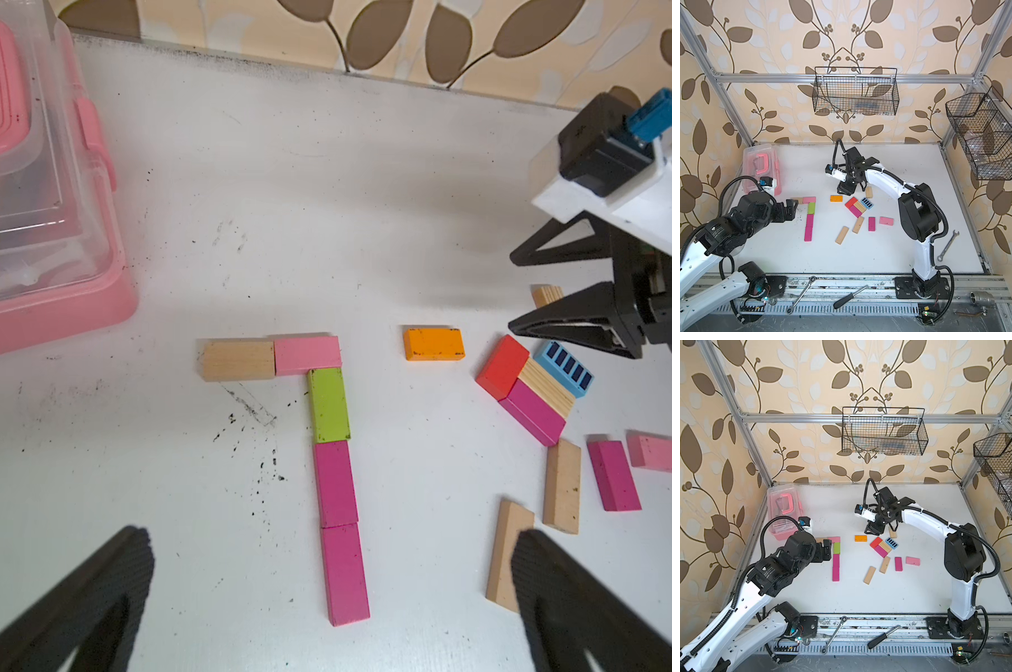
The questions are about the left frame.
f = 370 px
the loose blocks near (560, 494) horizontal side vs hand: Right.
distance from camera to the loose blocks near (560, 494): 13.2 inches.
